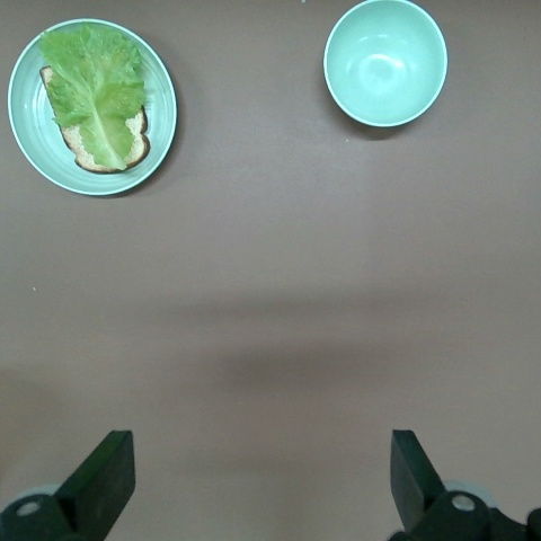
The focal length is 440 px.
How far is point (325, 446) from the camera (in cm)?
59.9
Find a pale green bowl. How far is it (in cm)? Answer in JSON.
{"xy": [386, 51], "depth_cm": 50.8}
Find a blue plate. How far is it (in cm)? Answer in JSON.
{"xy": [37, 135], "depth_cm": 53.2}
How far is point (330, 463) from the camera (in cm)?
60.3
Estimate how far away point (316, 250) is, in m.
0.558
